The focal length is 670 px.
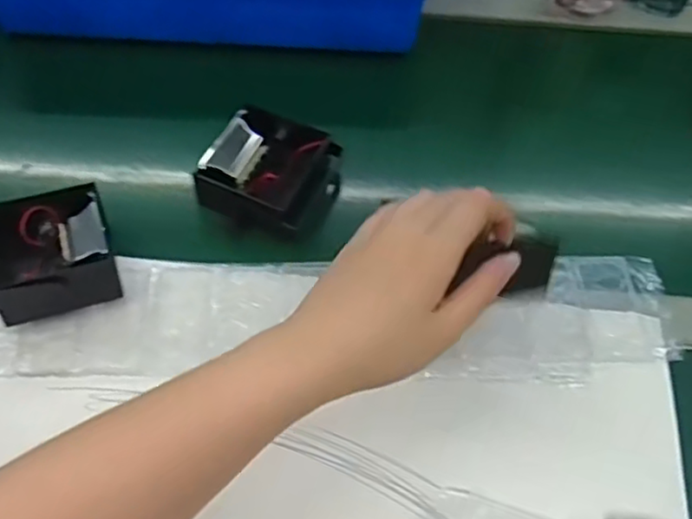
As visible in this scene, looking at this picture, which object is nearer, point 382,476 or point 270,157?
point 382,476

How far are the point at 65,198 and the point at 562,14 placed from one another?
0.522m

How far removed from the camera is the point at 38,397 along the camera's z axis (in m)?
0.457

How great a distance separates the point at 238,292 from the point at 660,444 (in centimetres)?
30.9

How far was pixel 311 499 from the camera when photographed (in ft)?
1.408

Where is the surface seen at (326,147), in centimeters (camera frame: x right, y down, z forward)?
(-1.6, -8.9, 53.6)

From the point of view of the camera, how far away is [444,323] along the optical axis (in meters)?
0.343

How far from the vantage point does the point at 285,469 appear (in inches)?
17.13

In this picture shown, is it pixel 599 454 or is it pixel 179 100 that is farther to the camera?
pixel 179 100

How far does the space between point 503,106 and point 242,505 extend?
0.588m

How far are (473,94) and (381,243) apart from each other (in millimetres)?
511

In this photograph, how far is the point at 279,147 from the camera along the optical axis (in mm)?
563

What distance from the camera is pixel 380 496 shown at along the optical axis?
16.90 inches

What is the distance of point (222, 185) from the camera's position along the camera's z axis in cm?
53.0

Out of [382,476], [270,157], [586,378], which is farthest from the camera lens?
[270,157]

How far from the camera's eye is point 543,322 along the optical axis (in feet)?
1.601

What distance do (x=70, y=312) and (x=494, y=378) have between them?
304 millimetres

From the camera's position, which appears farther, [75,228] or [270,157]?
[270,157]

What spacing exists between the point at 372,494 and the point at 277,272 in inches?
6.83

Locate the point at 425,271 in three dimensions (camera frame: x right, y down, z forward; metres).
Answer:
(0.040, 0.006, 0.344)

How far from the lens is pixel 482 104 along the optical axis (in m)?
0.819

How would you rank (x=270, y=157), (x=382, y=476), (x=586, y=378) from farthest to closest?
(x=270, y=157), (x=586, y=378), (x=382, y=476)

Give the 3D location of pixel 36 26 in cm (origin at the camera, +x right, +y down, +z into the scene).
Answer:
(-28.0, -21.1, 60.8)
